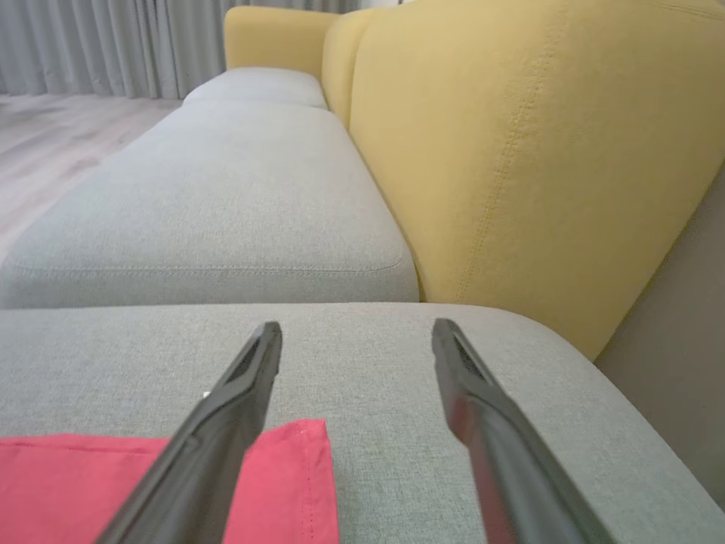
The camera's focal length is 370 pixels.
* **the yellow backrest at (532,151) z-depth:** 40.6 cm.
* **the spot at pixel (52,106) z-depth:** 255.2 cm.
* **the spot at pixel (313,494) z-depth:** 17.8 cm.
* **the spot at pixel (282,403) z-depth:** 24.4 cm.
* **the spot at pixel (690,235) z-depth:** 49.5 cm.
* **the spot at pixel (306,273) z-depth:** 48.0 cm.
